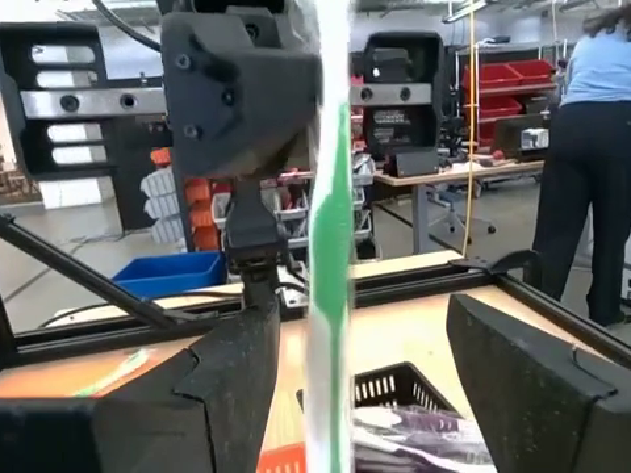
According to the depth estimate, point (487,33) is 15.5 feet from the camera.
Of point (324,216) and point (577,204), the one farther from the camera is point (577,204).
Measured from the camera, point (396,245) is 10.8 feet away.
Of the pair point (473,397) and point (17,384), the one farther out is point (17,384).
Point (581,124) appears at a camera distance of 5.8 feet.
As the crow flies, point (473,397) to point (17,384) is 2.0 feet.
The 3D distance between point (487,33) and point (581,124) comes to 11.7 feet.
